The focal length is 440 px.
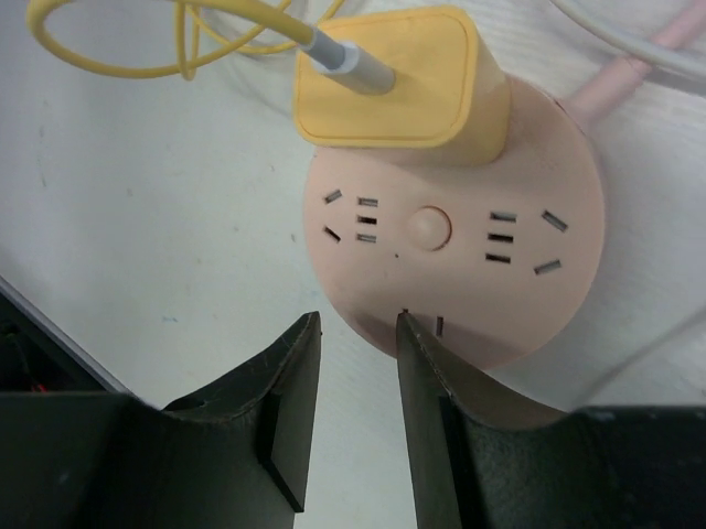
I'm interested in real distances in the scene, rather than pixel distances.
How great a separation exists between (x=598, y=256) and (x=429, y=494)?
79 mm

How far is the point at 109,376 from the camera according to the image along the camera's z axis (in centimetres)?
32.0

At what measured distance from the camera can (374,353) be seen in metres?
0.198

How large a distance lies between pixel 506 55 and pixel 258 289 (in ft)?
0.498

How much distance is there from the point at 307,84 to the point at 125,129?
7.59 inches

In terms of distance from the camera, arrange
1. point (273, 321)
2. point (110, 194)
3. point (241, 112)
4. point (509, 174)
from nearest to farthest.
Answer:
1. point (509, 174)
2. point (241, 112)
3. point (273, 321)
4. point (110, 194)

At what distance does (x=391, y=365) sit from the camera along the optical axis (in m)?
0.195

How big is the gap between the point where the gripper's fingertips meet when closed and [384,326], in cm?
1.2

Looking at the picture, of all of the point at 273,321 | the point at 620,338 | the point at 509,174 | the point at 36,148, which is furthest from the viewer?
the point at 36,148

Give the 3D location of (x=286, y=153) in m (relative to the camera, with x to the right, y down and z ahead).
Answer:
(-0.034, -0.053, 0.194)

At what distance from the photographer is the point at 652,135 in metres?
0.128

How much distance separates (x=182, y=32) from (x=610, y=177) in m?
0.178

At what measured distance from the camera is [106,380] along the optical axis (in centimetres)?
32.2

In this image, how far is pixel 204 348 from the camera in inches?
10.09

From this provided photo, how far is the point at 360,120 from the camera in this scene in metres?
0.094

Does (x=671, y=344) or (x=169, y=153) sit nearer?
(x=671, y=344)

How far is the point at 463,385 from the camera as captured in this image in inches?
3.33

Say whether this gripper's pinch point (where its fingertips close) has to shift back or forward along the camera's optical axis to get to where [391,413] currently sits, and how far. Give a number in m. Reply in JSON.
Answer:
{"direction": "forward", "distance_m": 0.052}

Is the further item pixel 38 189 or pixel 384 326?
pixel 38 189

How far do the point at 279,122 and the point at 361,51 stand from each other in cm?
12.2

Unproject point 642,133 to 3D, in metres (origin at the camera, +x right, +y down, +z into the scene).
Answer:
(0.085, -0.042, 0.129)

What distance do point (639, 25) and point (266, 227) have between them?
0.161 meters

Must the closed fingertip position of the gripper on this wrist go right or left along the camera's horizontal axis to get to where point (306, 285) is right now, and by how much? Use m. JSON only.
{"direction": "left", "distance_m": 0.025}

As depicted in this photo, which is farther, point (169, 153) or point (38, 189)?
point (38, 189)

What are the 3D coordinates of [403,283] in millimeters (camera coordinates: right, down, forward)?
(14, 4, 149)

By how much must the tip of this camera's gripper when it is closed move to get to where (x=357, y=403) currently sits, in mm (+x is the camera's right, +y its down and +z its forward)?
(-1, 46, 61)

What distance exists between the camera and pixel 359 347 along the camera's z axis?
20.1 cm
